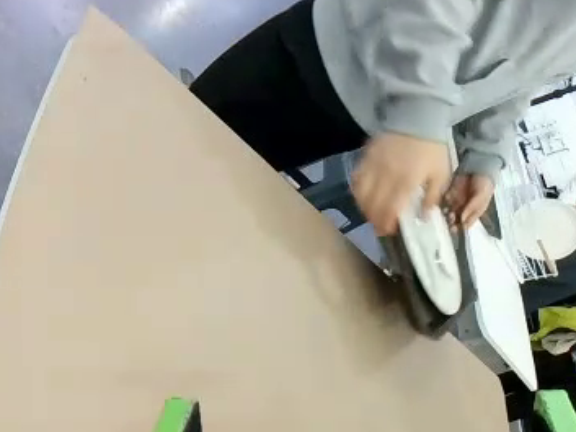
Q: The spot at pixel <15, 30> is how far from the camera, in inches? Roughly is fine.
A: approximately 57 inches
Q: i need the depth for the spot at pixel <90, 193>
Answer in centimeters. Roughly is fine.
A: approximately 43 centimeters
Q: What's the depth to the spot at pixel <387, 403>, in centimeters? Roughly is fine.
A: approximately 73 centimeters
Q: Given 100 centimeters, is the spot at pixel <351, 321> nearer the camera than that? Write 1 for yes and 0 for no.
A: 1
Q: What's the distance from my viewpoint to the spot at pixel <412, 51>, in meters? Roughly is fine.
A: approximately 0.63 meters
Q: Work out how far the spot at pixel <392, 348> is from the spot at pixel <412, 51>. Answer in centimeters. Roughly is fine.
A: approximately 41 centimeters
